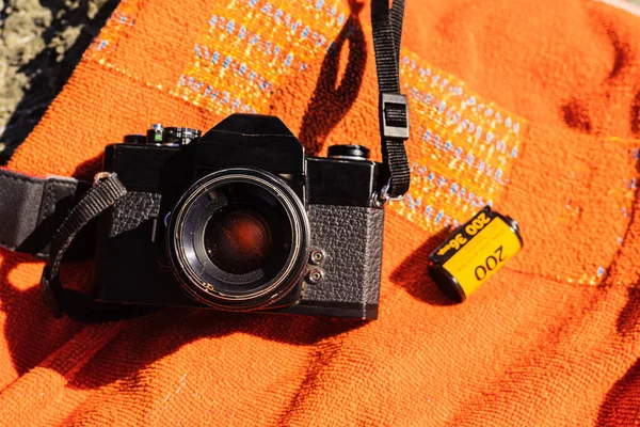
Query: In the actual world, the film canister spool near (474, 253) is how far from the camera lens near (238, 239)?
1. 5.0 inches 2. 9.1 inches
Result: 1
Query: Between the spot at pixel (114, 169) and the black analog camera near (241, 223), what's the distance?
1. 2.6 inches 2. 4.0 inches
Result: 1
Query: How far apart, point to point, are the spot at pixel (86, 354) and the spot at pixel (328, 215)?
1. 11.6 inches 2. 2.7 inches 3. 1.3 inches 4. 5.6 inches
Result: 4
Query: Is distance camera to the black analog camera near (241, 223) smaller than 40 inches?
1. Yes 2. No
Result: 1
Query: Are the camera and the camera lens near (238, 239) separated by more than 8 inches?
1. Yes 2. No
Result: 1
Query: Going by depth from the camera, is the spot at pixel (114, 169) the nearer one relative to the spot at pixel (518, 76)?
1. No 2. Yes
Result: 2
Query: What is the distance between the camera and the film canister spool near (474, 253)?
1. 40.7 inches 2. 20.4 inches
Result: 2
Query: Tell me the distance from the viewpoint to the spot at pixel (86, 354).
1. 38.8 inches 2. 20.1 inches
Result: 2
